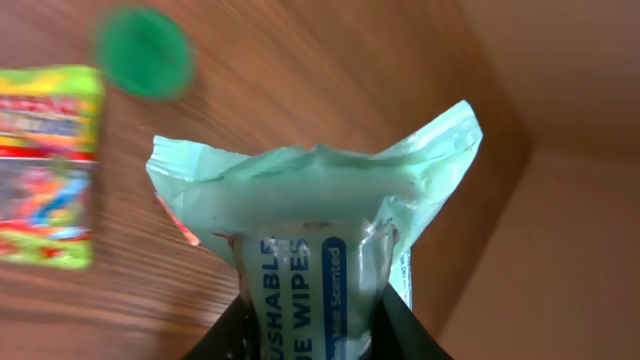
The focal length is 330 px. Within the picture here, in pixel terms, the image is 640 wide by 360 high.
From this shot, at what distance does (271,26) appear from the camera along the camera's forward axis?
0.387 meters

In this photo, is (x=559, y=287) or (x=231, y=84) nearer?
(x=231, y=84)

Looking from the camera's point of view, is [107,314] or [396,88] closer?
[107,314]

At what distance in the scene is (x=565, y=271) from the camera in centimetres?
70.6

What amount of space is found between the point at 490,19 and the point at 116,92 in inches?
23.08

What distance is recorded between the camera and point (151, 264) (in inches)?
14.60

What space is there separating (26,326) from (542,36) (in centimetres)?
79.4

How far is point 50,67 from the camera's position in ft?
0.924

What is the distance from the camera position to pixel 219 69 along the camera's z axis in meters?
0.365

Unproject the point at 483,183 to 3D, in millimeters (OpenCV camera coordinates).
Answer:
(383, 6, 762)

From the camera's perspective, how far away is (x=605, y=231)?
69.7cm

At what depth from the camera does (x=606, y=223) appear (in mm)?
703

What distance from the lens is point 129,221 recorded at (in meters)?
0.347

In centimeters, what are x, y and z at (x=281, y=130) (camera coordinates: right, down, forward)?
(-5.2, -6.6, 42.7)

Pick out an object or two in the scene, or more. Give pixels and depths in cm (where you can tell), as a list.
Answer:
- green-capped bottle (145,52): 24.9 cm
- wipes pack (320,230)

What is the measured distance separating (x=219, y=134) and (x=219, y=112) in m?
0.025

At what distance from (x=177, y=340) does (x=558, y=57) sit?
0.746m

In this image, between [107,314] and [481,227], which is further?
[481,227]
